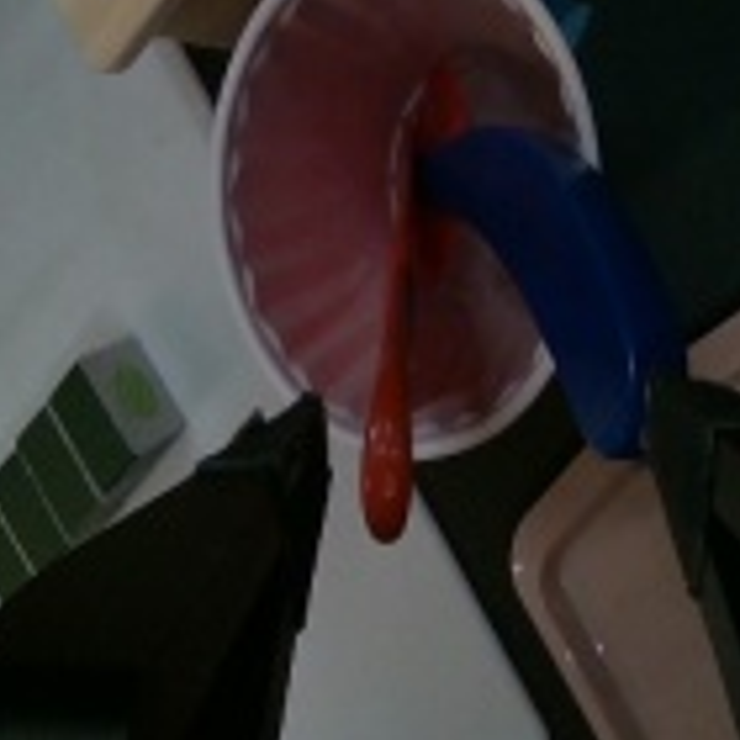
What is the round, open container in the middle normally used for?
It is normally used for holding drinks or small items.
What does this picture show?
A dark view past two black gripper jaws shows a ribbed cup holding a red utensil and a curved blue object, with a pinkish tray and a green-and-grey block nearby.
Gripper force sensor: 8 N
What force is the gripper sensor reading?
The gripper force sensor reads 8 N.
Which is closer to where the photo was taken from, point <177, 377> or the point at pixel <557, 245>?
point at pixel <557, 245>
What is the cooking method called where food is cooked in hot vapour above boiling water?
Steaming
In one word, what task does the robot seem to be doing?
Sorting
